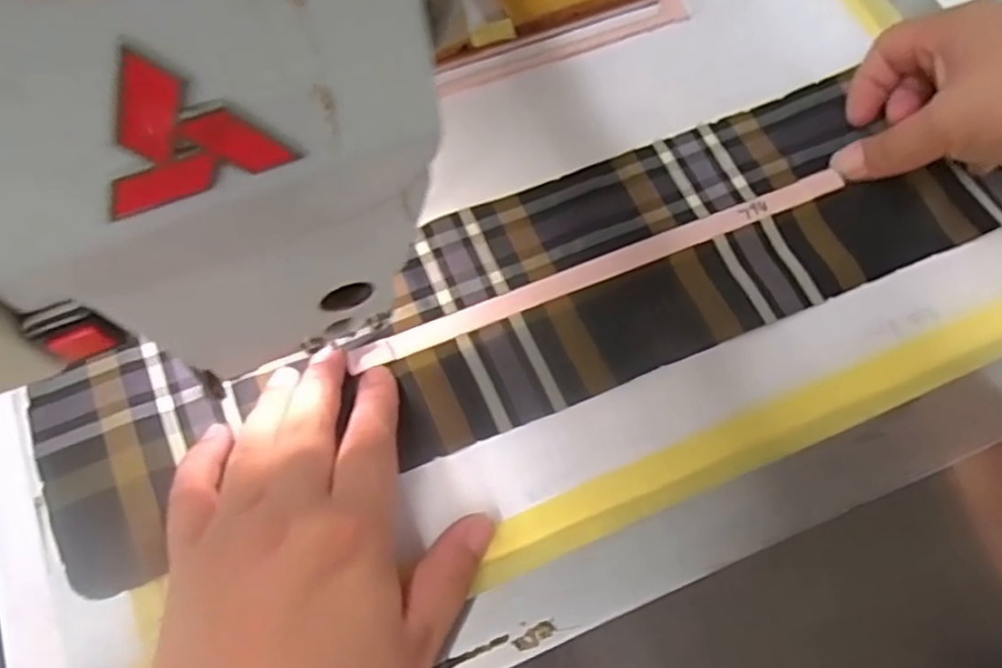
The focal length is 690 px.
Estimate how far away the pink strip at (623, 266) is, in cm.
34.3
